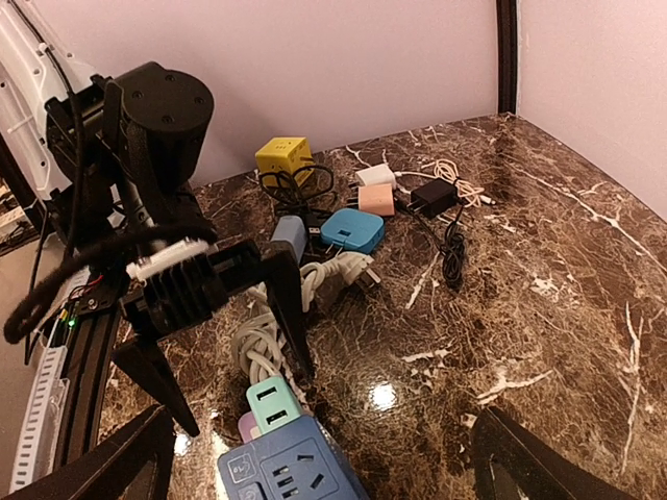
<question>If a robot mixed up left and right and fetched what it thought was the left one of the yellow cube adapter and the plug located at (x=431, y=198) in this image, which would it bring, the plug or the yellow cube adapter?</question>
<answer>the plug</answer>
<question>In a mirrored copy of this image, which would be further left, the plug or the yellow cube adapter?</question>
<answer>the plug</answer>
